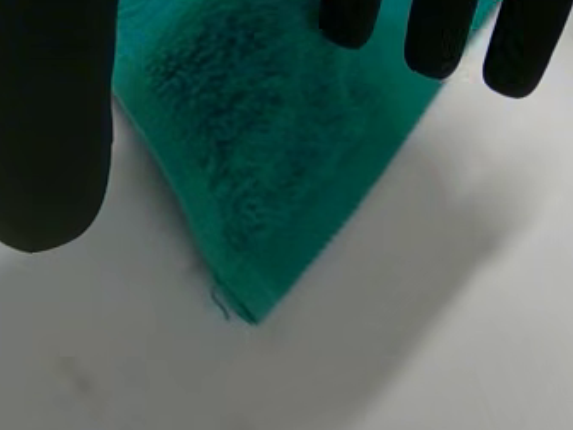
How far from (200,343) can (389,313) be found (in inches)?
2.06

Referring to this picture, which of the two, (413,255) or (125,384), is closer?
(125,384)

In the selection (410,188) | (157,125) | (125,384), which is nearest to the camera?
(125,384)

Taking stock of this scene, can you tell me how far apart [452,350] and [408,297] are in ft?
0.06

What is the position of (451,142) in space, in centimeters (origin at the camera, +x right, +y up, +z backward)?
(5.5, 2.4, -21.9)

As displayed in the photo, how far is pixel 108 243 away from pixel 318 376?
56 millimetres

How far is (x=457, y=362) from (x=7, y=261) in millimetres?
111

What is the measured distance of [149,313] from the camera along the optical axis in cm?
14.8

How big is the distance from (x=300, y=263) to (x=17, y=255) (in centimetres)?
6.3

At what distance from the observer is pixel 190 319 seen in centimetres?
15.1

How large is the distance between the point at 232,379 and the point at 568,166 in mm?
159

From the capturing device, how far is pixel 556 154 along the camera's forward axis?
0.24 meters

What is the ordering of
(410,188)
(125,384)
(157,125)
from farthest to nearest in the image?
1. (410,188)
2. (157,125)
3. (125,384)

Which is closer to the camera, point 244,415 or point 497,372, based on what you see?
point 244,415

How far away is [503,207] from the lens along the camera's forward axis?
21.5 centimetres

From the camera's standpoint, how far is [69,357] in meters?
0.14

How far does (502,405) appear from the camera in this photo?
0.17 m

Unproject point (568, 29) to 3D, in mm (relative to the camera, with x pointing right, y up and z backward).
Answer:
(128, 84, -294)

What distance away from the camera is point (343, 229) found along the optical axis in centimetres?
18.2

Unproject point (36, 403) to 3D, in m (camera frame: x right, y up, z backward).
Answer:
(-0.046, -0.035, -0.130)

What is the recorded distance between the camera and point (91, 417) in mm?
133

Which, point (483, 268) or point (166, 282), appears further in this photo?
point (483, 268)

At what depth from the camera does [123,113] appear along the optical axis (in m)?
0.17
